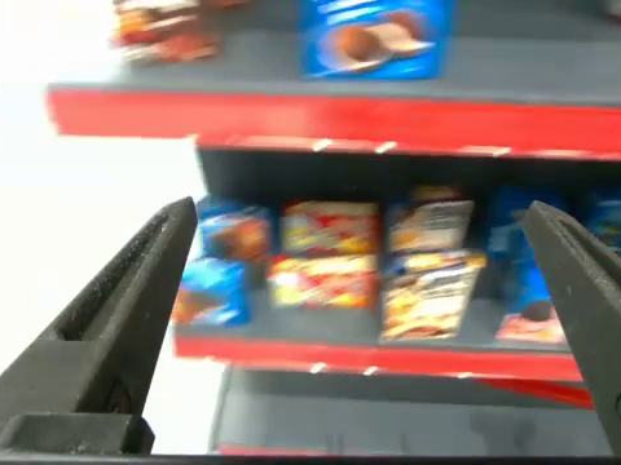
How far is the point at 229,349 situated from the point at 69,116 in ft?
1.255

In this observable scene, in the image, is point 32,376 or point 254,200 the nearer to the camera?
point 32,376

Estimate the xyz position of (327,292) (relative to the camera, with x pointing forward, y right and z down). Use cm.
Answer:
(61.6, 2.5, 8.9)

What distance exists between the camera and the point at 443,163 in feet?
2.204

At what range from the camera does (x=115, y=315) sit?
0.084 meters

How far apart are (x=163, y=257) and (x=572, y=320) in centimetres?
10.0

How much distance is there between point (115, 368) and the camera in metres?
0.079

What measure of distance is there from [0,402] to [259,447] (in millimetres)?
870

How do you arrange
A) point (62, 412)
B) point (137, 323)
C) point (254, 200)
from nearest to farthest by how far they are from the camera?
point (62, 412) < point (137, 323) < point (254, 200)

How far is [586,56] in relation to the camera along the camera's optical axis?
0.371 meters

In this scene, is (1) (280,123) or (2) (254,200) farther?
(2) (254,200)

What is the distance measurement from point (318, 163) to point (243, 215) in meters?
0.150

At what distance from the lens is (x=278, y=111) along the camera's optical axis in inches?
13.24

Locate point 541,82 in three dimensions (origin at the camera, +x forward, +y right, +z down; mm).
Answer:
(338, 190, -124)

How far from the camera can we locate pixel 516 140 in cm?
33.3

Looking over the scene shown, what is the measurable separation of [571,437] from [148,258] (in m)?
1.011

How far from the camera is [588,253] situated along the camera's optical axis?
99 millimetres

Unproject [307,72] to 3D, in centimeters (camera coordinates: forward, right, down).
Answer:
(35.1, -0.3, -13.3)

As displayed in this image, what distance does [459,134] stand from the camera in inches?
13.15

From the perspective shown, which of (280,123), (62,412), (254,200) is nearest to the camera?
(62,412)

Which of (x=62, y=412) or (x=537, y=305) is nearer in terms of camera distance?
(x=62, y=412)

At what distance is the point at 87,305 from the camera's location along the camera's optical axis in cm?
8.6

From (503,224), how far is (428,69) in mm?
392
